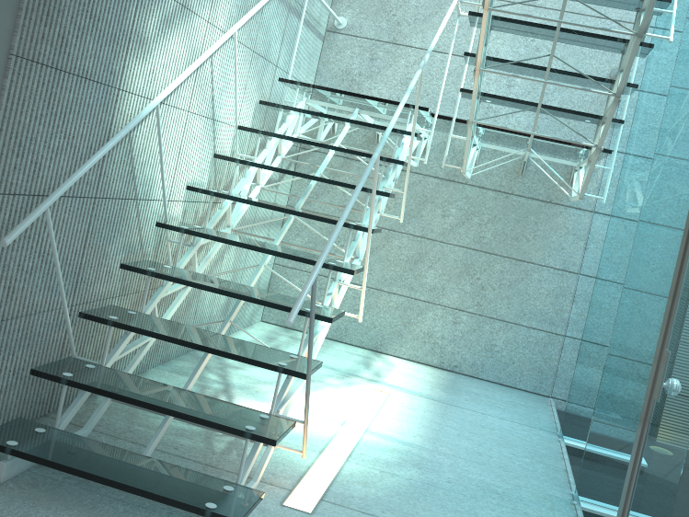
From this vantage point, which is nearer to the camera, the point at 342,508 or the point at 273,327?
the point at 342,508

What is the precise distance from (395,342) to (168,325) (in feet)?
8.79

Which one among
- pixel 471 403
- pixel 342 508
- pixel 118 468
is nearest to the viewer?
pixel 118 468

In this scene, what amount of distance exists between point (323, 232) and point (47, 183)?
2968 mm

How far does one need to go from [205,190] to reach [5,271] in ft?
3.59

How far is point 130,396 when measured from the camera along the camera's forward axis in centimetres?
257

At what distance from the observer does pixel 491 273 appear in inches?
208

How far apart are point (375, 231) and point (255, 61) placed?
4.49 feet

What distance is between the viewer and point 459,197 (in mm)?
5291

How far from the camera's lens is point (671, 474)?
6.50 ft

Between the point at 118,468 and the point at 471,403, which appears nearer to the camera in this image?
the point at 118,468

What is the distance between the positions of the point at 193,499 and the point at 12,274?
35.9 inches

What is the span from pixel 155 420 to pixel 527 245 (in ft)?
9.39

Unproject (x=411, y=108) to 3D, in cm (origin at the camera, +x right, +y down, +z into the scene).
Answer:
(35, -79, 421)

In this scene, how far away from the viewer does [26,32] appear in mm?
2315

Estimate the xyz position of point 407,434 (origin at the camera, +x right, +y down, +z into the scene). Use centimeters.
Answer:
(29, 80, 378)

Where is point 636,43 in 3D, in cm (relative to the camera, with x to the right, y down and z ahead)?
(119, -87, 325)

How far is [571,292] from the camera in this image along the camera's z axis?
5.19 m

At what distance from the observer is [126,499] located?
249 centimetres

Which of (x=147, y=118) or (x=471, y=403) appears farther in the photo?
(x=471, y=403)

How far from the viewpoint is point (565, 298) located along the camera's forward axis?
520 centimetres

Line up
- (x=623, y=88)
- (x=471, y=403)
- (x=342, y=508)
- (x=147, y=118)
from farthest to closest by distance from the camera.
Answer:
(x=471, y=403) → (x=623, y=88) → (x=147, y=118) → (x=342, y=508)

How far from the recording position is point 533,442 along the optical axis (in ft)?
13.6
